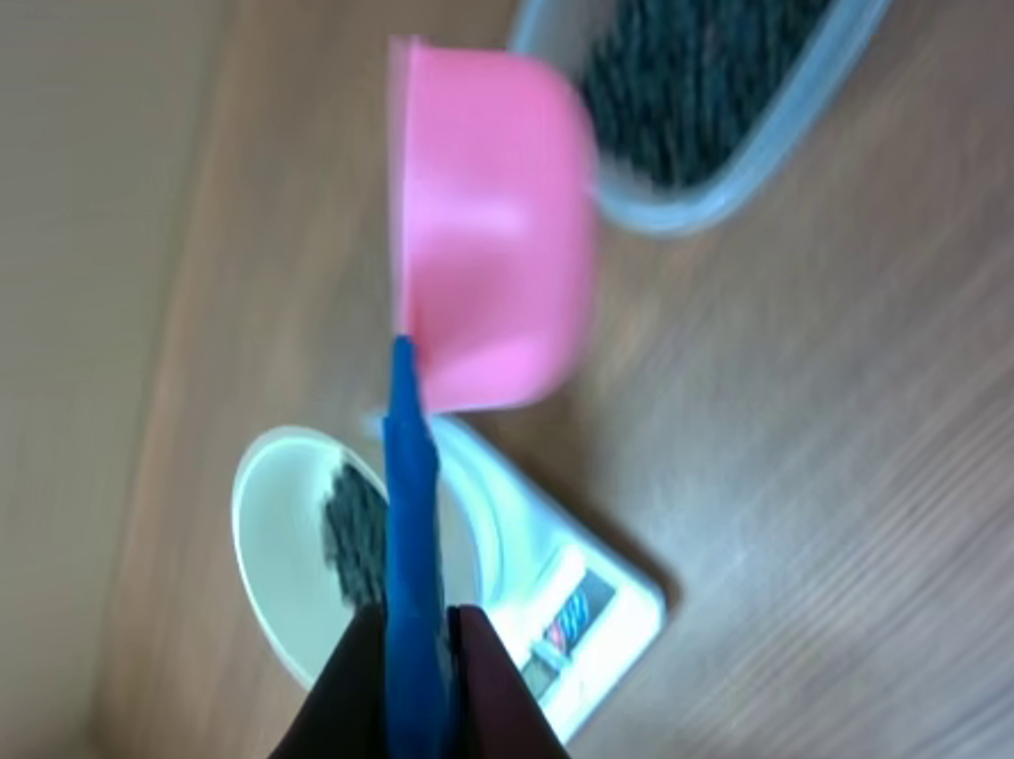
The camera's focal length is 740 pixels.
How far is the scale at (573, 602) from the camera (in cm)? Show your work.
True size ~ 16.6 cm
Opposite edges: (465, 424), (619, 680)
Apparent size = sqrt((619 - 465)**2 + (680 - 424)**2) = 299 px
Depth = focal length * true size / apparent size = 740 * 16.6 / 299 = 41.1 cm
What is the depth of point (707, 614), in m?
0.380
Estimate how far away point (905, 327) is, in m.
0.299
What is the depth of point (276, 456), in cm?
44.3
